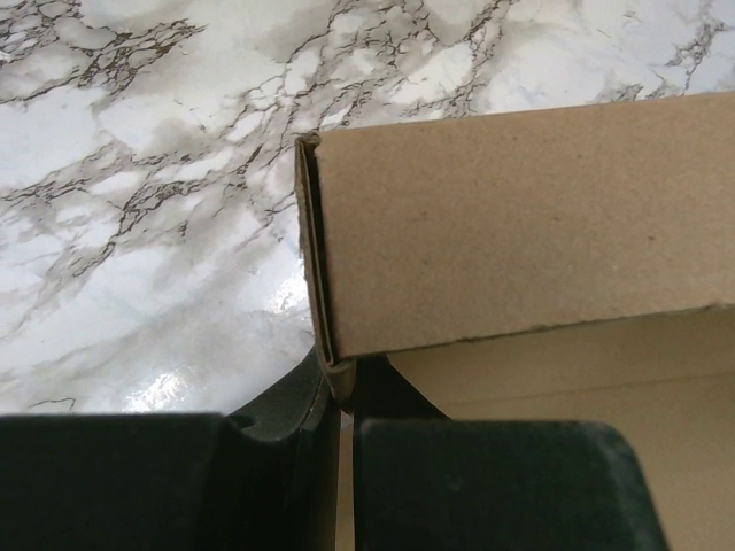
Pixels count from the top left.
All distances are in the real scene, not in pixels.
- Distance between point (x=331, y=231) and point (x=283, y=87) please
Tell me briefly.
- Just about 192 millimetres.
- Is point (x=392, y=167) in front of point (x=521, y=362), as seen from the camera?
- yes
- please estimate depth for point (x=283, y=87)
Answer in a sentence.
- That's 241 millimetres.
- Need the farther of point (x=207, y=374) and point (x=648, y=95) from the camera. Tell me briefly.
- Looks like point (x=648, y=95).
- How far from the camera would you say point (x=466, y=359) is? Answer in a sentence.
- It's 186 millimetres away.
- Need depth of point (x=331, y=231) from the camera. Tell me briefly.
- 79 millimetres or so.
